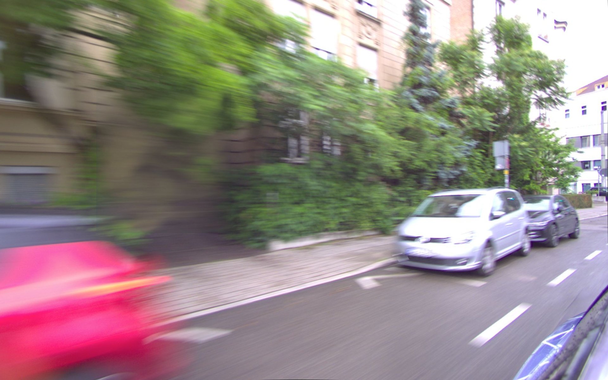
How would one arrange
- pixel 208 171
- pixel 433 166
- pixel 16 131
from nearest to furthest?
pixel 16 131 < pixel 433 166 < pixel 208 171

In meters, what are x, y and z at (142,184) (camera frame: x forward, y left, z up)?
(20.50, 10.30, 0.11)

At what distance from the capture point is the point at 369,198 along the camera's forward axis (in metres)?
10.3

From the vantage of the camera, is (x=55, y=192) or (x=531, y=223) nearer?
(x=55, y=192)

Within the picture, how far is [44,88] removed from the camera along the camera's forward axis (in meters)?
6.91

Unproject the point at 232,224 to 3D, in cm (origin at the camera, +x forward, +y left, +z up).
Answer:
(955, 206, -110)

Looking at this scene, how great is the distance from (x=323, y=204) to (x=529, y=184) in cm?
2282

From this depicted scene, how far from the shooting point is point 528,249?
7.49m

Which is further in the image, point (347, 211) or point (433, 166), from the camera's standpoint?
point (433, 166)

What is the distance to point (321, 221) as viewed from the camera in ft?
29.5

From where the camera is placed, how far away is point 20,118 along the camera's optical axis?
6702 millimetres

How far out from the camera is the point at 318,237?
8.83 metres

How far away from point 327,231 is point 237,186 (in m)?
3.10

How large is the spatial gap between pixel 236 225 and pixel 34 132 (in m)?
5.19

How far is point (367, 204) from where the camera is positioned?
1020 centimetres

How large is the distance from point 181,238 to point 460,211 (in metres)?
7.51

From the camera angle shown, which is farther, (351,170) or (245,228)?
(351,170)

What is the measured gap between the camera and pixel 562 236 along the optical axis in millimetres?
8877

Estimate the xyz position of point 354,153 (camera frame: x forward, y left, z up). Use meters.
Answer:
(9.53, -1.67, 0.95)

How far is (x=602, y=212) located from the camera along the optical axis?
1990 centimetres

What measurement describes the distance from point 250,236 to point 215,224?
6.95 ft

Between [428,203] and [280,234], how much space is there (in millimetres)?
3682

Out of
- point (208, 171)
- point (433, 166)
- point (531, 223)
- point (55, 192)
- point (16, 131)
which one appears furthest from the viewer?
point (208, 171)
